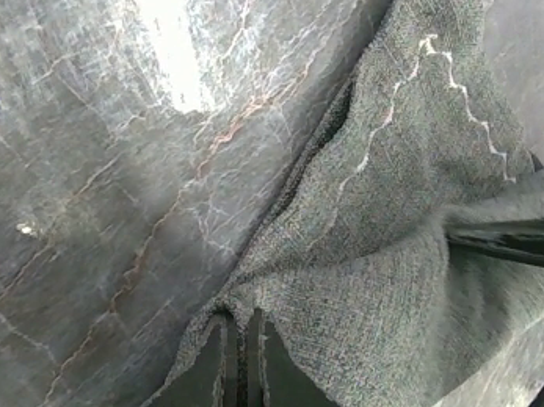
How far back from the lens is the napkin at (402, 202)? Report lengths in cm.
20.7 centimeters
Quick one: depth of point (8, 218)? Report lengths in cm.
11.7 centimeters
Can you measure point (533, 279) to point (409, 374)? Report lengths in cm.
6.9 centimeters
